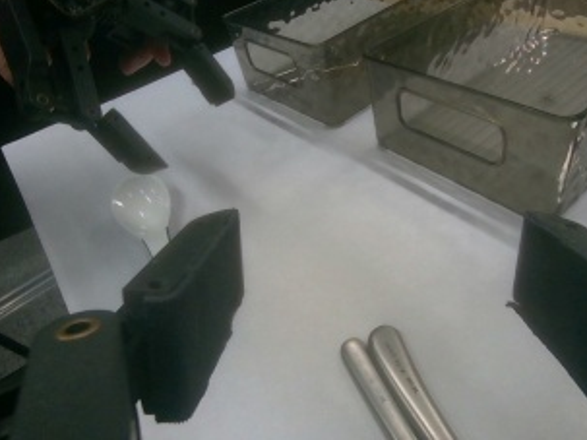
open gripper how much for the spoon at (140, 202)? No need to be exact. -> 4 cm.
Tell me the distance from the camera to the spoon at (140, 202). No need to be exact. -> 32 cm.
